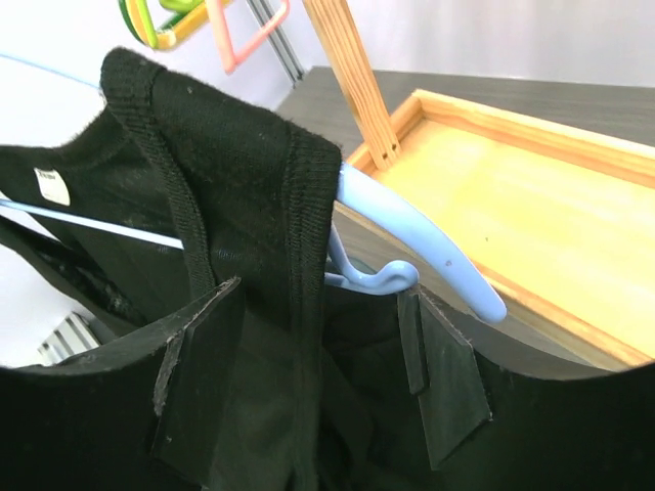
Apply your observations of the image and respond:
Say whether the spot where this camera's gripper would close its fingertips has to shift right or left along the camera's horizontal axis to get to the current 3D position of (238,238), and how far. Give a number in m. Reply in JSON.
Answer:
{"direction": "left", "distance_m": 0.028}

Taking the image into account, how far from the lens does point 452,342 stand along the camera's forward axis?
0.09 metres

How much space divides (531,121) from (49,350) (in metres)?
0.90

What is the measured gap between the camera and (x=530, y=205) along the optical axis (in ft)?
1.67

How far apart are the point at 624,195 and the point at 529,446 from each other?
20.56 inches

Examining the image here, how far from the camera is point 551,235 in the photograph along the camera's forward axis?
0.48 meters

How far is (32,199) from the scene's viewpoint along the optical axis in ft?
0.74

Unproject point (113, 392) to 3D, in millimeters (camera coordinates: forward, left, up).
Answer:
(63, 34, -23)

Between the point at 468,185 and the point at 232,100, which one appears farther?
the point at 468,185

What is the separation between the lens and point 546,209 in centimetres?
49.8

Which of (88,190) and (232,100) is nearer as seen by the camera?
(232,100)

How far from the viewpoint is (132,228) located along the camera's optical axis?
0.664 ft

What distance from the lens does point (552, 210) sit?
1.620ft

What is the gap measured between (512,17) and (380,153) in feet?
0.88

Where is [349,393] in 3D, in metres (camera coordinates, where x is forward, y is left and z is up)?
(0.249, -0.013, -0.092)

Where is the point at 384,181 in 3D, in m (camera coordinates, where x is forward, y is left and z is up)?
(0.635, -0.087, 0.100)

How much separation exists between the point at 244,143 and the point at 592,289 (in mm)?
447

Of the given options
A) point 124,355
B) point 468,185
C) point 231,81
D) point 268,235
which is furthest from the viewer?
point 231,81

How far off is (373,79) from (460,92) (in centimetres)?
22.0

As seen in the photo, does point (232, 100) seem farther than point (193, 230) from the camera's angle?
No

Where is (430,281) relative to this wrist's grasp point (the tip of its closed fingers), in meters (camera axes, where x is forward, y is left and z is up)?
(0.364, -0.133, -0.029)

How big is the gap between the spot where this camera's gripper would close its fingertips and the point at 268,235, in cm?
3.4

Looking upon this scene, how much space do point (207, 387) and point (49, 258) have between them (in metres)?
0.21

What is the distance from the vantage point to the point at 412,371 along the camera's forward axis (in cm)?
13.4

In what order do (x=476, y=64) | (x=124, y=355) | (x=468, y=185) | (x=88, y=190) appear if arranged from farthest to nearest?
1. (x=476, y=64)
2. (x=468, y=185)
3. (x=88, y=190)
4. (x=124, y=355)

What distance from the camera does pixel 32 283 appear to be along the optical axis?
0.72 metres

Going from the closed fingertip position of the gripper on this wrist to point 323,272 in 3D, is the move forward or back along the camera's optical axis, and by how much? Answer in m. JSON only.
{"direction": "back", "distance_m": 0.024}
